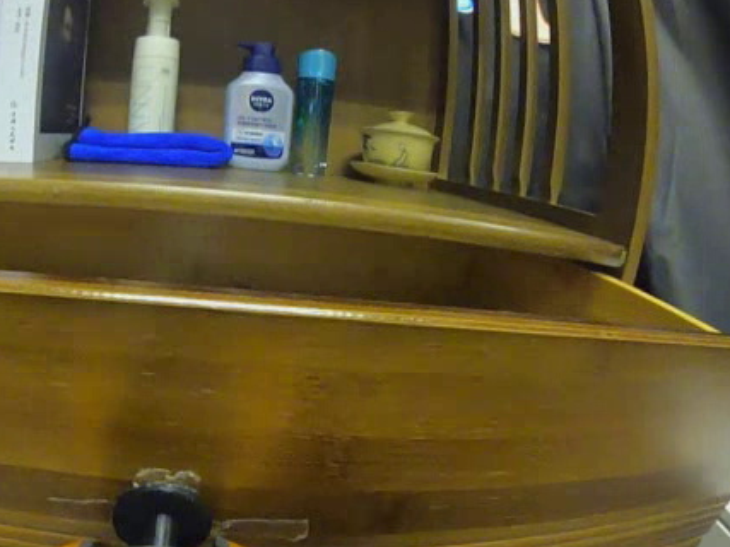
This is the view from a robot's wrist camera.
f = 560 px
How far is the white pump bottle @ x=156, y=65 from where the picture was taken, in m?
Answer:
~0.460 metres
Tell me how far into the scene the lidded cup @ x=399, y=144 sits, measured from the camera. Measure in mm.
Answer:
~546 millimetres
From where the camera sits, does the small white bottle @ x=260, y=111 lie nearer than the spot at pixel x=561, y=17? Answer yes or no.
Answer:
no
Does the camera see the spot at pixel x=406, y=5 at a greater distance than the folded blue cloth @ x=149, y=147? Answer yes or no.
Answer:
yes
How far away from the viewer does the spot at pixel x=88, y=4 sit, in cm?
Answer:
~46.0 centimetres
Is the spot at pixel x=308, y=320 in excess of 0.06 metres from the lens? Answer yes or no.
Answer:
yes
